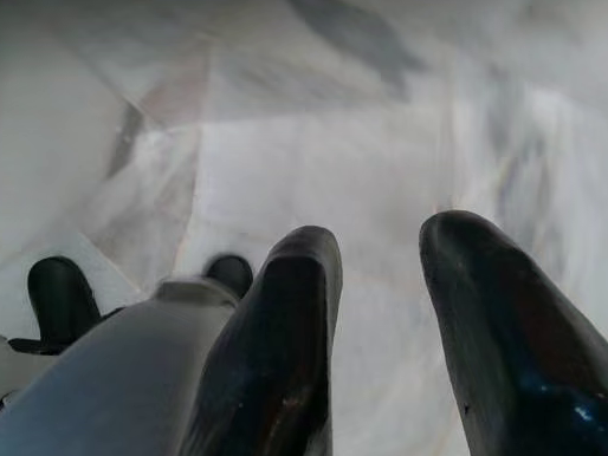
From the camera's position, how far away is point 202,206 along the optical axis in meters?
0.625

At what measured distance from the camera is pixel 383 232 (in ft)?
2.134

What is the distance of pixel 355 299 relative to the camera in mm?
645

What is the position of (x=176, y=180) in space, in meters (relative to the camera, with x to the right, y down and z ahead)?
(-0.165, -0.062, 0.621)

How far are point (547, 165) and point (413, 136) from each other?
0.659 ft

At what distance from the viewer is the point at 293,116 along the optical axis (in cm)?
63.6

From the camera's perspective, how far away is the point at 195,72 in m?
0.625

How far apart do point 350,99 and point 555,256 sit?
14.40 inches

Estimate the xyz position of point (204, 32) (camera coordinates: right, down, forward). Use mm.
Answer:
(-134, -263, 631)

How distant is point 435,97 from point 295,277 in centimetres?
65.1

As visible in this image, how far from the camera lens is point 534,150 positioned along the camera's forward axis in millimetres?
677

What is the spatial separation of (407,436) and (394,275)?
215 millimetres

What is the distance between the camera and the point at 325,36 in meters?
0.648

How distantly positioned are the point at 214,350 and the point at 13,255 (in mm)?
641

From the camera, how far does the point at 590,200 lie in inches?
26.89

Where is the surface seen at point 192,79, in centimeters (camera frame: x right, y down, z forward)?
(-14.7, -19.6, 62.4)

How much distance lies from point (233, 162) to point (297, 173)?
85 millimetres

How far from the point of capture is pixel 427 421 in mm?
649
